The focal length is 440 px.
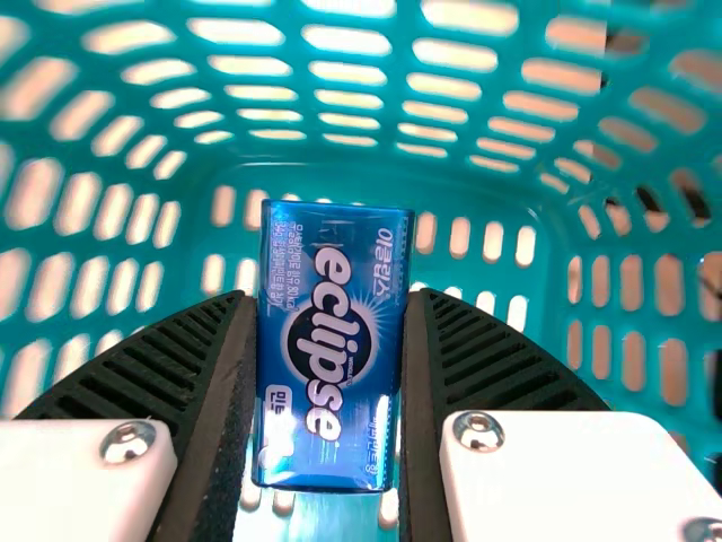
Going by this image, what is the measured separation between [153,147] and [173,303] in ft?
0.270

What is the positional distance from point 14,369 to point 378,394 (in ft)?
0.398

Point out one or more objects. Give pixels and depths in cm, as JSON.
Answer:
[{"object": "blue box", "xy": [334, 373], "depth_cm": 11.3}]

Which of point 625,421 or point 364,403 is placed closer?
point 625,421

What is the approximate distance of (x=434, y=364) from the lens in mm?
93

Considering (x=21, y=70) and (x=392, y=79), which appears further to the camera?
(x=392, y=79)

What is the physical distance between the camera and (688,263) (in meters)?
0.151

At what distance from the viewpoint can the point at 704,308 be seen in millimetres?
144

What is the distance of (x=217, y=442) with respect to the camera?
7.3 cm

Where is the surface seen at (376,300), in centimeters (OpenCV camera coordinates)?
(0.4, 0.9, 11.3)

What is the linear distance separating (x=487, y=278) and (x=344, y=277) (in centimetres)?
14.7

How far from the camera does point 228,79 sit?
0.532 ft

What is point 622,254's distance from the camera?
0.184 m

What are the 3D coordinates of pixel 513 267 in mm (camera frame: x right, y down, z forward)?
(83, 2, 239)

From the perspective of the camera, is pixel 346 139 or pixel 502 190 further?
pixel 502 190

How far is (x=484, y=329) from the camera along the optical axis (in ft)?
0.343

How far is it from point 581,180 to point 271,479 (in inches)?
6.75

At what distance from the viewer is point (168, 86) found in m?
0.159
